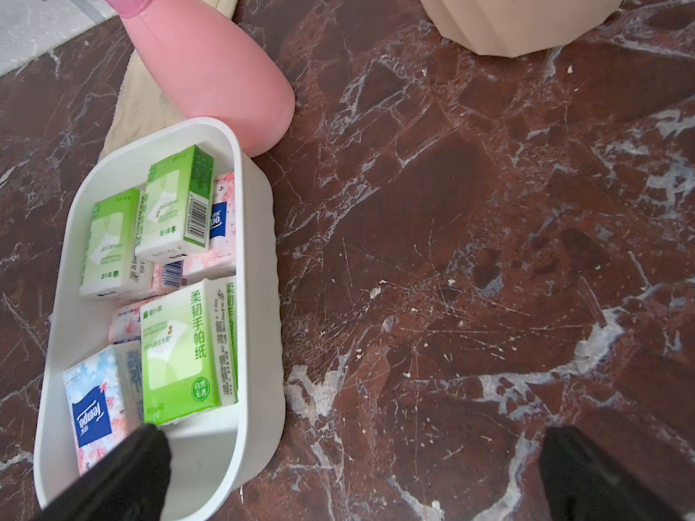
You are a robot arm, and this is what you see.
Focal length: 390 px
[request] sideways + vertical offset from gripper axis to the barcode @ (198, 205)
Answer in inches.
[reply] 4.6 inches to the left; 1.4 inches down.
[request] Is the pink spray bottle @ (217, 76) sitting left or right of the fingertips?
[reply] Left.
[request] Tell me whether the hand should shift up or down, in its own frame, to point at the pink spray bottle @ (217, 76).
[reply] Up.
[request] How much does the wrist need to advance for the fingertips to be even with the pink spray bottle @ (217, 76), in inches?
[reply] About 9.1 inches.
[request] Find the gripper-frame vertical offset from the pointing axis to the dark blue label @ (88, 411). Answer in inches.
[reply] 5.3 inches down.
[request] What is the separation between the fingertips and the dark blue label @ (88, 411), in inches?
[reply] About 9.8 inches.
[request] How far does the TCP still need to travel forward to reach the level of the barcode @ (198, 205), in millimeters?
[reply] About 199 millimeters.
